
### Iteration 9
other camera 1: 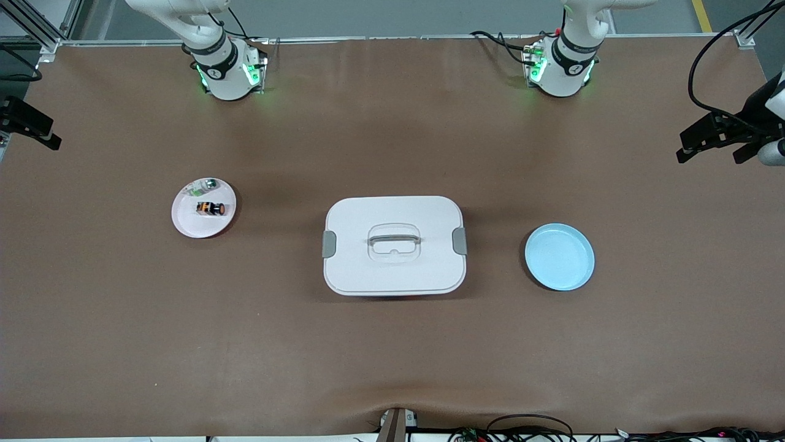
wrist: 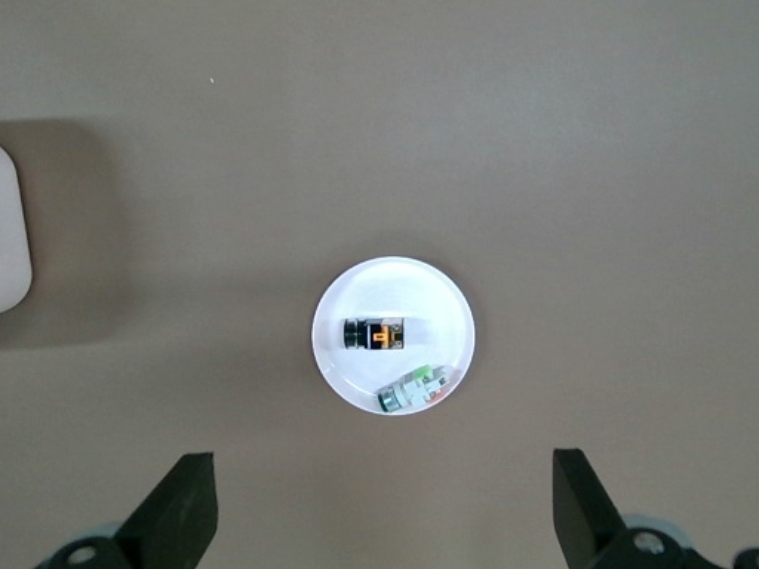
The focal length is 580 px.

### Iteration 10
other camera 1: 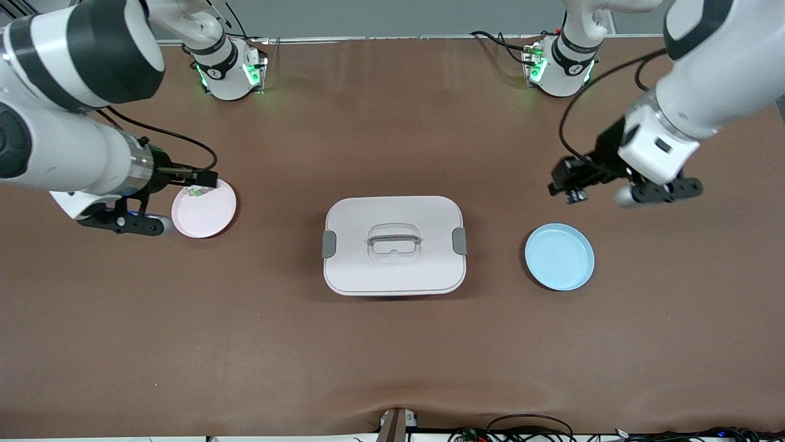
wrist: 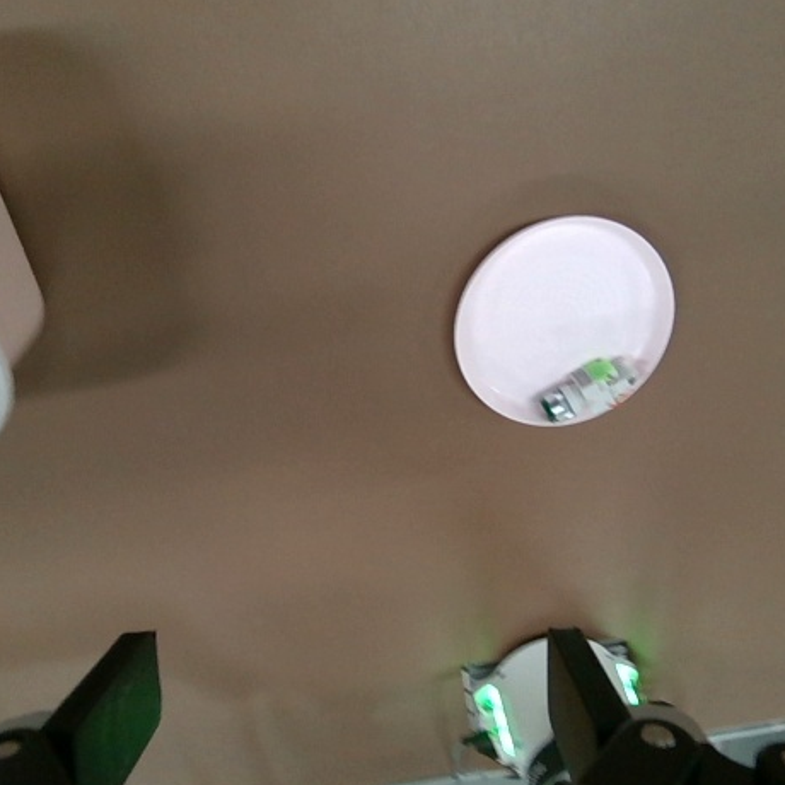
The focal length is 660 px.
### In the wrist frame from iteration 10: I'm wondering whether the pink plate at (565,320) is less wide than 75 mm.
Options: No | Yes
No

